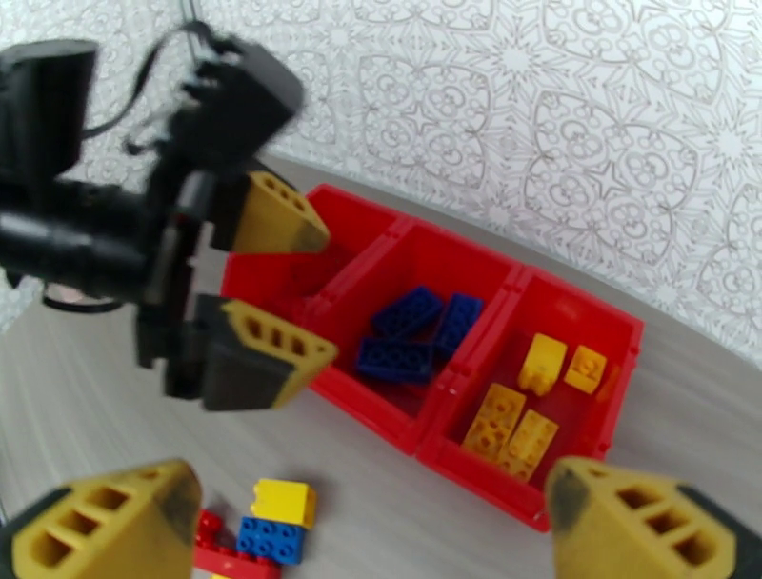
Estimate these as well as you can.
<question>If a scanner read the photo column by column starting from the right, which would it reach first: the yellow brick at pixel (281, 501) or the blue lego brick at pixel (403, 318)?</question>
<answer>the blue lego brick</answer>
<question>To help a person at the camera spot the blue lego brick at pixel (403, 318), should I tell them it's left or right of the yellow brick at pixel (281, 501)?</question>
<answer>right</answer>
